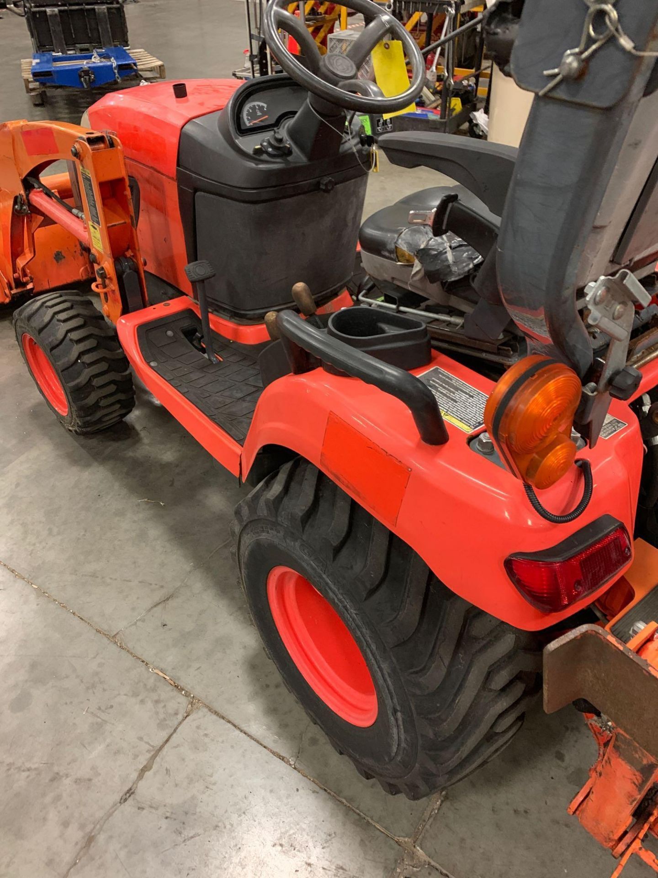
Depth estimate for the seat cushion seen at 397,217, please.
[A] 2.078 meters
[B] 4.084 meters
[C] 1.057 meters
[A]
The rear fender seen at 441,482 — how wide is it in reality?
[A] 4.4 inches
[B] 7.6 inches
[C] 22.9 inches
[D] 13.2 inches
[D]
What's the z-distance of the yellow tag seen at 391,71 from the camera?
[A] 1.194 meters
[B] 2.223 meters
[B]
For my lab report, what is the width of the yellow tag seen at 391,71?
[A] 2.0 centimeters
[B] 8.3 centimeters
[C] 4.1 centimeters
[B]
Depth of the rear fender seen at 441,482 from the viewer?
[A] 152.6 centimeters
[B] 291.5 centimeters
[A]
